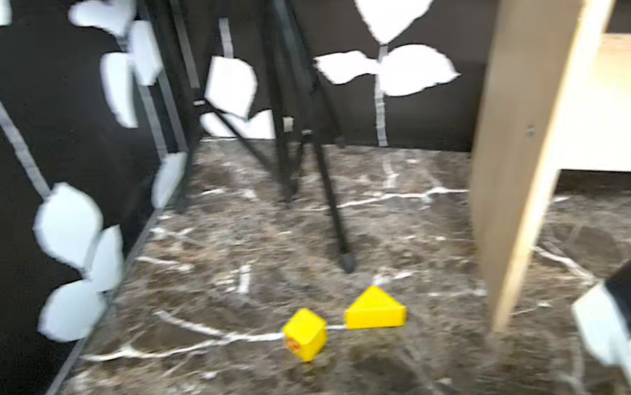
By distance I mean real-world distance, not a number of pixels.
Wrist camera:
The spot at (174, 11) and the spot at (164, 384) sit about 454 mm from each other.
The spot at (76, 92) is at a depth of 521 mm.
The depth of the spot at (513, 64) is 396 mm.
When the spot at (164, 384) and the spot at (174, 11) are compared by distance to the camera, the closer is the spot at (164, 384).
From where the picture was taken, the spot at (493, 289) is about 443 mm away.
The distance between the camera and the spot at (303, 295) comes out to 505 mm.
